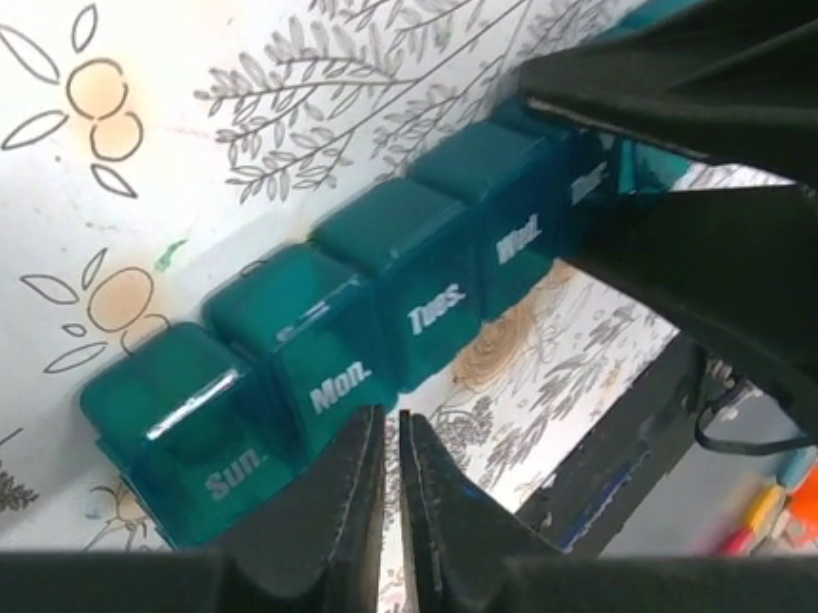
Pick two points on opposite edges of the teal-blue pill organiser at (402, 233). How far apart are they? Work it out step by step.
Real size ≈ 4.3 cm
Edges: (370, 189), (464, 348)
Size in the image = sqrt((464 - 370)^2 + (348 - 189)^2) = 185 px
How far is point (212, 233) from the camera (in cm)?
14.0
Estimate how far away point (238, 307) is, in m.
0.140
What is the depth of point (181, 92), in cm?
12.4
